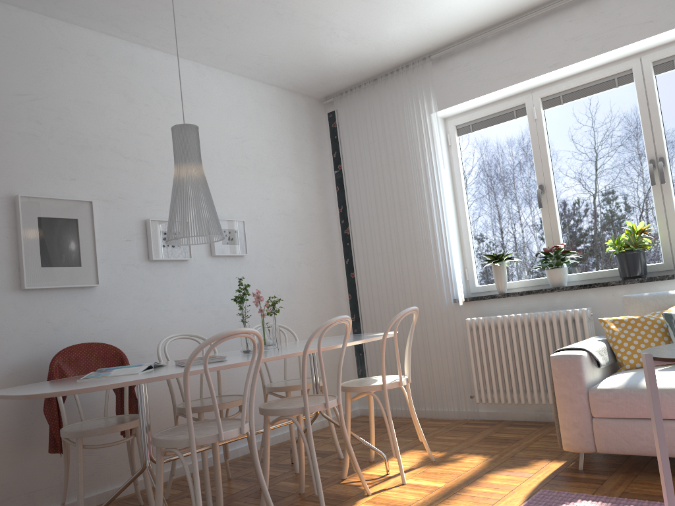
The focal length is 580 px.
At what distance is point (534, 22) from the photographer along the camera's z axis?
419 cm

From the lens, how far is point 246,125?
468 cm

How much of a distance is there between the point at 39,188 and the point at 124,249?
2.00ft

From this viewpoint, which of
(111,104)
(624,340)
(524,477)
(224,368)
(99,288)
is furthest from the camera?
(111,104)

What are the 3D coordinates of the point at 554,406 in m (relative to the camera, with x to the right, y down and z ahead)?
(1.15, 0.76, 3.09)

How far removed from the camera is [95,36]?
12.3ft

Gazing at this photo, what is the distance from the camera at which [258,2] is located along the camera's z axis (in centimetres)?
365

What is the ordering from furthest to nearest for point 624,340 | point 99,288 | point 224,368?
point 99,288 > point 624,340 > point 224,368

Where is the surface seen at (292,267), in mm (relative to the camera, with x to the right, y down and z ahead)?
(-375, 38, 4848)

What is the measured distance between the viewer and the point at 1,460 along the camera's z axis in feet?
9.88

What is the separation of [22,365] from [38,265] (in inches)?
21.6

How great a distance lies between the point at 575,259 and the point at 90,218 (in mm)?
3323

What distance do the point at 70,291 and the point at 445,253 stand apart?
2.70 metres

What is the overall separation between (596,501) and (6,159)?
11.3ft

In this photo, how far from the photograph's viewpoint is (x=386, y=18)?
4030 mm

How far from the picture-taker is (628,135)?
404 centimetres

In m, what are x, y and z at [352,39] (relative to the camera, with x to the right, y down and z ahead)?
(0.11, -1.64, 4.29)

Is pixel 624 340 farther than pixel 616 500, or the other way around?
pixel 624 340

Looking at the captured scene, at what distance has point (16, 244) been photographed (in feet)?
10.5

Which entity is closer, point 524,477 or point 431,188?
point 524,477

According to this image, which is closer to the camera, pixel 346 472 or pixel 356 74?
pixel 346 472

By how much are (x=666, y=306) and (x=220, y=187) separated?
10.0ft

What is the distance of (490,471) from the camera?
3.13 meters
